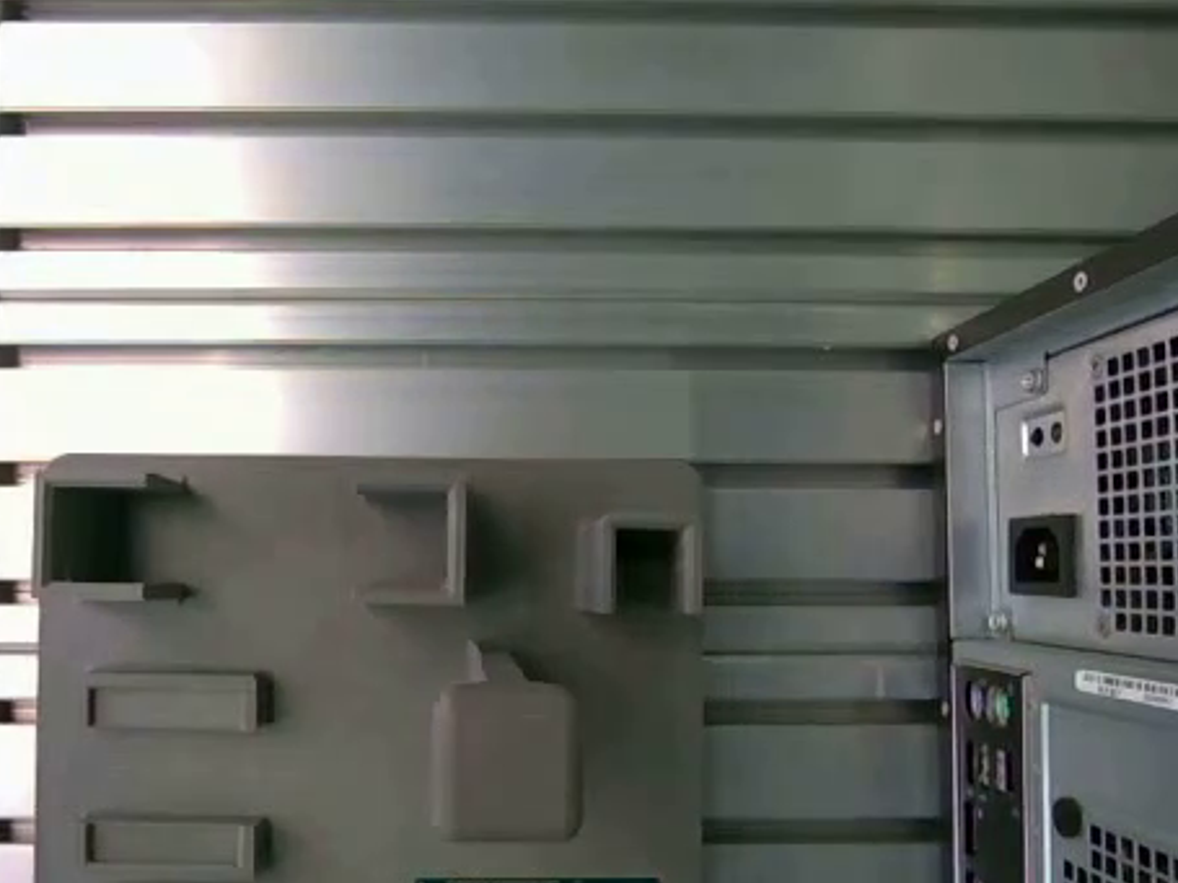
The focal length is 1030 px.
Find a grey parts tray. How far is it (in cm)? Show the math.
Pixel: (340, 679)
Edge pixels: (40, 761), (700, 761)
Apparent span = 700 - 40 = 660 px
Actual span: about 21.6 cm
Distance = focal length * actual span / apparent span = 1030 * 21.6 / 660 = 33.7 cm
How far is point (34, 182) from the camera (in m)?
0.345
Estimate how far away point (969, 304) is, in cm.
34.7
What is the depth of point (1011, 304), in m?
0.294
